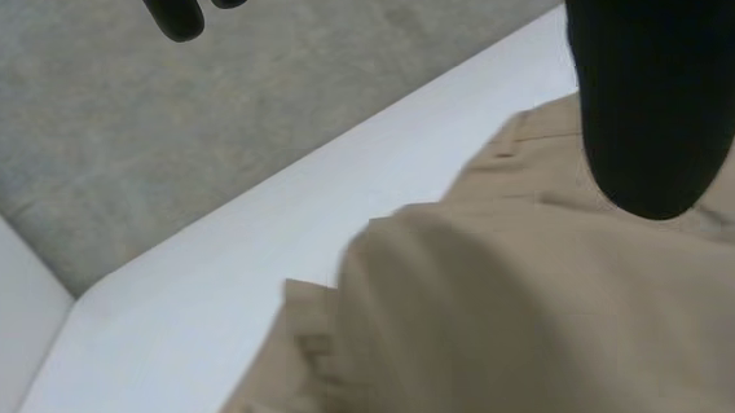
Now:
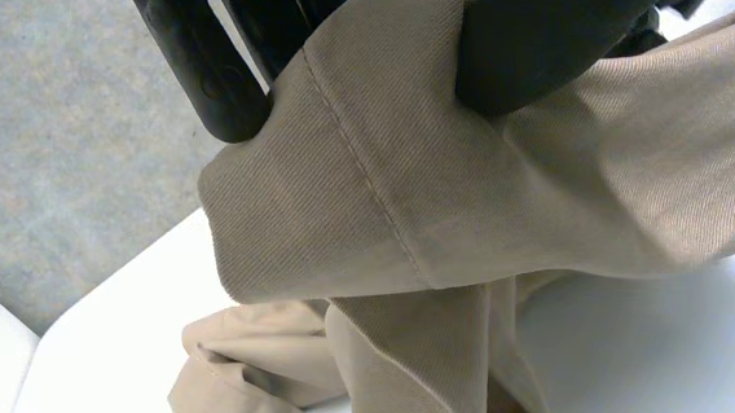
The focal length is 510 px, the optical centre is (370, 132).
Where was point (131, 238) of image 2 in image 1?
[180, 209]
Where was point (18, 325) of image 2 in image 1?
[55, 283]
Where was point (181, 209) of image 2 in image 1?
[237, 184]
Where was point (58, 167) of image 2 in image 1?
[112, 122]
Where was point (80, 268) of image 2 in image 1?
[124, 233]
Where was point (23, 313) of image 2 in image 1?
[61, 272]
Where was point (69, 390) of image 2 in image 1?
[89, 377]
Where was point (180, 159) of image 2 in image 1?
[242, 129]
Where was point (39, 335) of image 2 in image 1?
[75, 297]
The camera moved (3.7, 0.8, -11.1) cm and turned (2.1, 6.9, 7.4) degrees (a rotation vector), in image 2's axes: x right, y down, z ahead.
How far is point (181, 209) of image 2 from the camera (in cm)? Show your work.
Same point in image 1: (237, 184)
Lens distortion: small
With the camera's turn undone = (237, 184) rotated by (-2.1, -6.9, -7.4) degrees = (178, 227)
Disparity in y = 227 − 209 = 18 px
Pixels from centre = 227 − 132 = 95 px
Depth = (focal length × move down − pixels from centre × move ahead) ÷ disparity = (510 × 0.8 − 95 × (-11.1)) ÷ 18 = (408 − (-1054.5)) ÷ 18 = 1462.5 ÷ 18 = 81.2 cm
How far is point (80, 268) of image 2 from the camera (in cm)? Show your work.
Same point in image 1: (124, 233)
Lens distortion: small
With the camera's turn undone = (124, 233) rotated by (-2.1, -6.9, -7.4) degrees = (59, 298)
Disparity in y = 298 − 268 = 30 px
Pixels from centre = 298 − 132 = 166 px
Depth = (focal length × move down − pixels from centre × move ahead) ÷ disparity = (510 × 0.8 − 166 × (-11.1)) ÷ 30 = (408 − (-1842.6)) ÷ 30 = 2250.6 ÷ 30 = 75.0 cm
